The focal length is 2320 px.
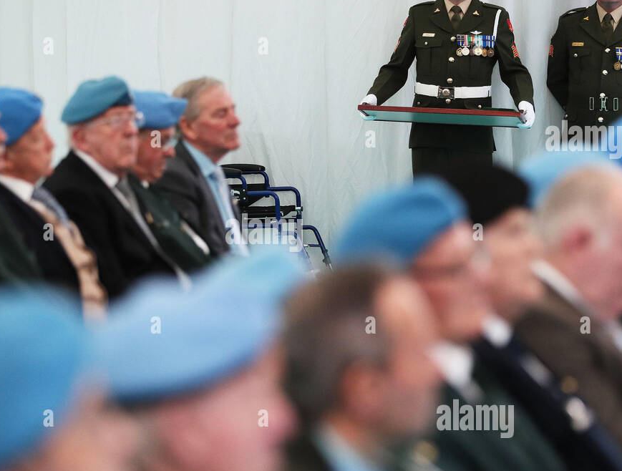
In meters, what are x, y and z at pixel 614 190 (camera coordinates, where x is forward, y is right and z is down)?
(4.41, 0.57, -0.08)

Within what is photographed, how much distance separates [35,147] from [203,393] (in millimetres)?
5029

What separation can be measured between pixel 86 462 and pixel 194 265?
222 inches

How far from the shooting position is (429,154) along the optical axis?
15254mm

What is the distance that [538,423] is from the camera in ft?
12.5

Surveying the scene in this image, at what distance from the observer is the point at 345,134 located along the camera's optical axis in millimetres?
16660

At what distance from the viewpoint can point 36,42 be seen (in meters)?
16.8

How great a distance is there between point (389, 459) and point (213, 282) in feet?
1.52

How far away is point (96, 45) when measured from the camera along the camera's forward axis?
16.8 m

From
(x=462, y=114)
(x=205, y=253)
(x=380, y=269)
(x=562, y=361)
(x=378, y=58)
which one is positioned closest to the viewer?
(x=380, y=269)

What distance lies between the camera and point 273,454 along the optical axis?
252 centimetres

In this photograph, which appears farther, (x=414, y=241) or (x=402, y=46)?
(x=402, y=46)

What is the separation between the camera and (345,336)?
8.86 ft

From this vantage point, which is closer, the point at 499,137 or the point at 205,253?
the point at 205,253

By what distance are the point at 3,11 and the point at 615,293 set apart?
12.9 m

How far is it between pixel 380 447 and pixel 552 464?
2.79ft

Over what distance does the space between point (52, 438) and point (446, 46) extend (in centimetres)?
1320

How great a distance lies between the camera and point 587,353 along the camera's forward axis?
417 cm

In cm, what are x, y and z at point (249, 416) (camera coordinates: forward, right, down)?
(241, -6, 19)

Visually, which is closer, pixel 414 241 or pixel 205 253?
pixel 414 241

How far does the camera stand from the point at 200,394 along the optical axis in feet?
7.59

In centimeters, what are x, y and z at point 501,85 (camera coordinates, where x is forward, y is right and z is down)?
(1594, 130, -103)

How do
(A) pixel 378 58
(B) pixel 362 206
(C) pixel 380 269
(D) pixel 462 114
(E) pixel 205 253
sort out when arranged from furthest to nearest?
(A) pixel 378 58 → (D) pixel 462 114 → (E) pixel 205 253 → (B) pixel 362 206 → (C) pixel 380 269
